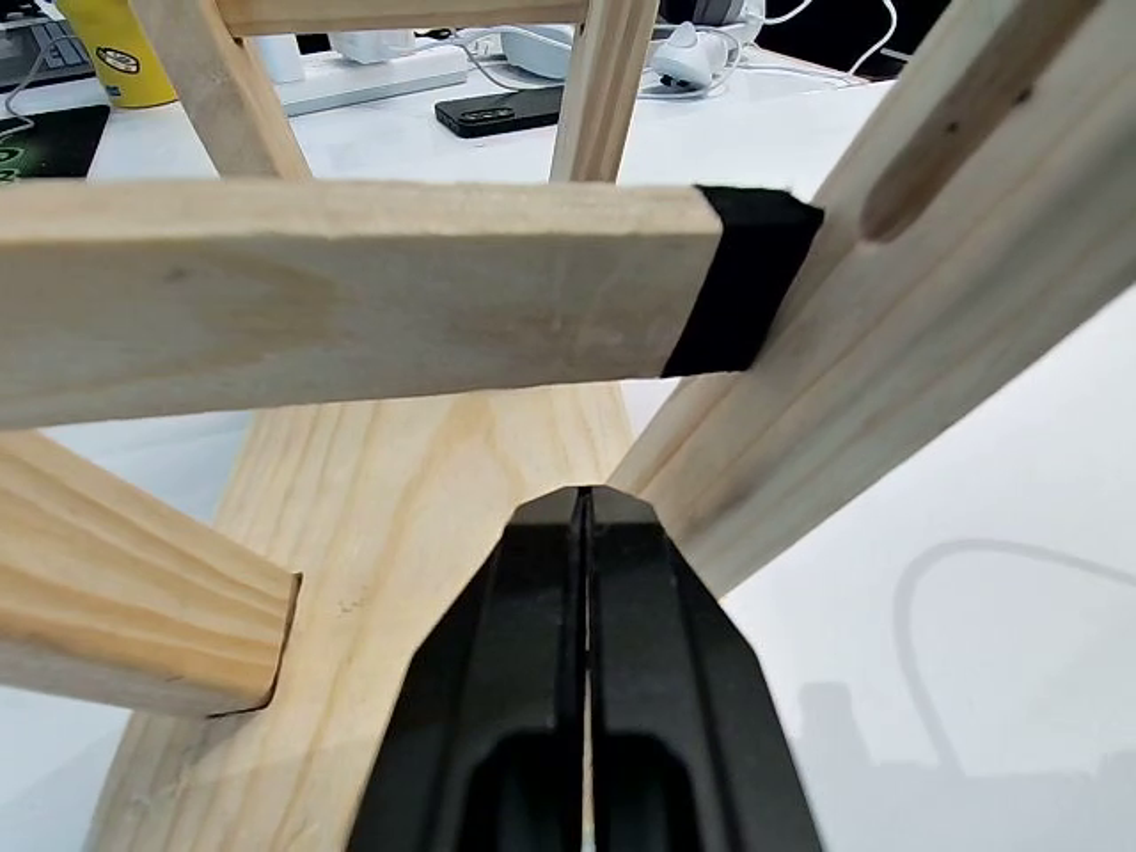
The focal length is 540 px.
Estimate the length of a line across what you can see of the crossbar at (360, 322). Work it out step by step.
Real span ≈ 2.6 cm
Opposite edges: (357, 182), (362, 398)
Span in pixels = √((362 − 357)² + (398 − 182)²) = 216 px
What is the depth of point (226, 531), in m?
0.184
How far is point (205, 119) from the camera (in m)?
0.158
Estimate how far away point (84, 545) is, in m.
0.097
